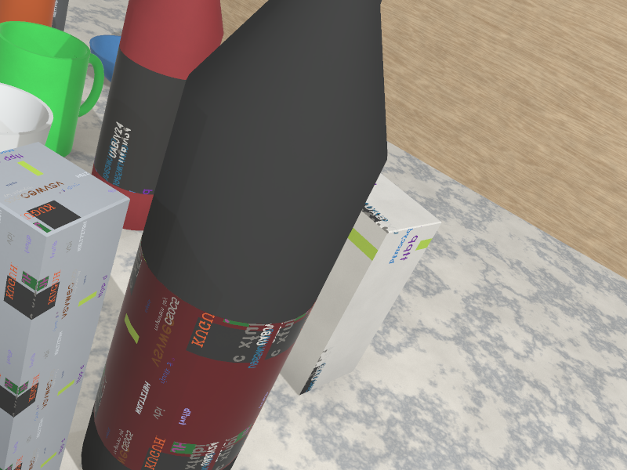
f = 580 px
distance from the mug at (50, 74) to pixel (134, 29)?
Options: 9 centimetres | 18 centimetres | 12 centimetres | 6 centimetres
12 centimetres
How far away does the mug at (50, 74) sit from the point where this was shot?
Options: 51 centimetres | 11 centimetres | 24 centimetres | 5 centimetres
51 centimetres
How much further from the lens than pixel (158, 394) is pixel (303, 407)?
Options: 12 centimetres | 16 centimetres
16 centimetres
How far is pixel (110, 170) from where the picture was taken?
Options: 71 centimetres | 24 centimetres | 49 centimetres | 34 centimetres
49 centimetres
Of pixel (97, 312) and pixel (111, 47), which sits deeper in the scene?
Options: pixel (111, 47) | pixel (97, 312)
pixel (111, 47)
